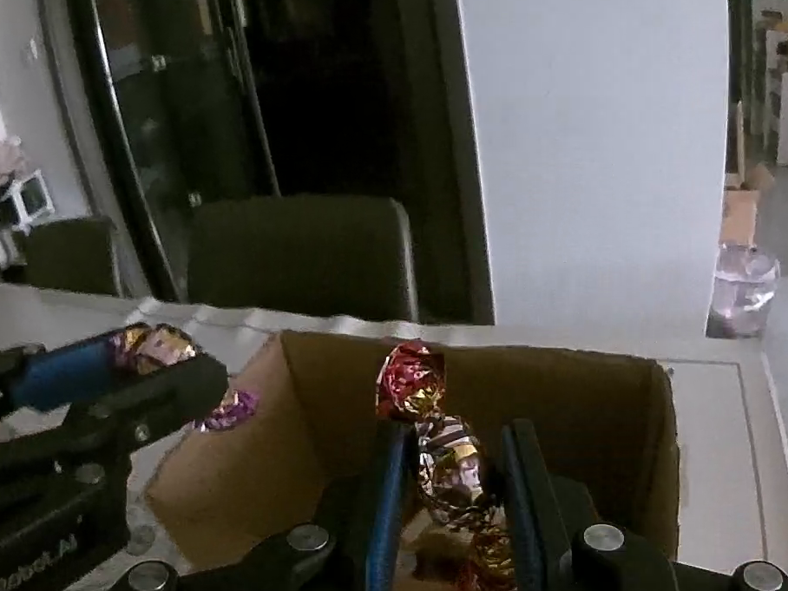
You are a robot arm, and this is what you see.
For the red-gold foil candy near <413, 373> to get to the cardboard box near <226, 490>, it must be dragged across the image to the left.
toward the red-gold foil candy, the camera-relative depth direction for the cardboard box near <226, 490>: closer
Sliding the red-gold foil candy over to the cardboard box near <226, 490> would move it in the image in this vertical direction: down.
